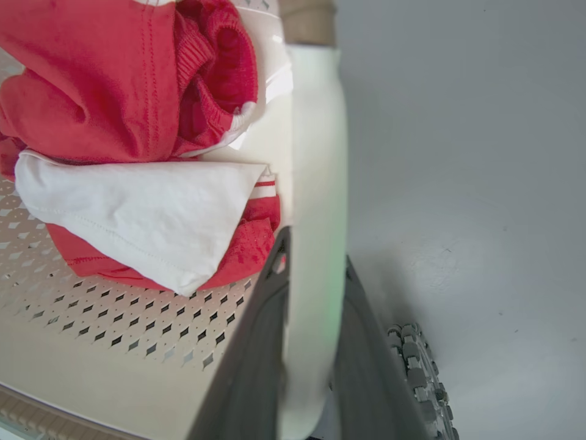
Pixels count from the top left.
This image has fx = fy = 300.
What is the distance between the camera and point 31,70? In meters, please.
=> Around 0.184 m.
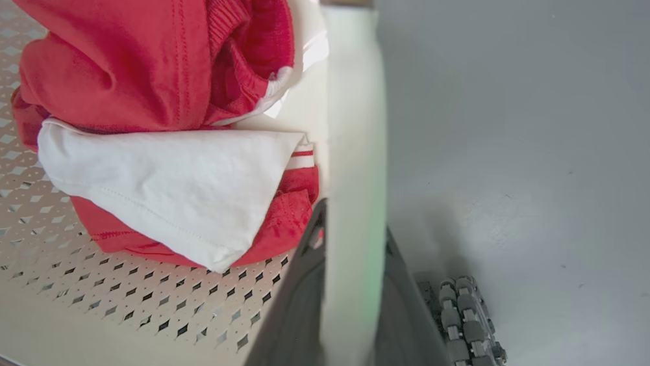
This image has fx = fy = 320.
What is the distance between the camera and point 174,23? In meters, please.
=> Around 0.183 m.
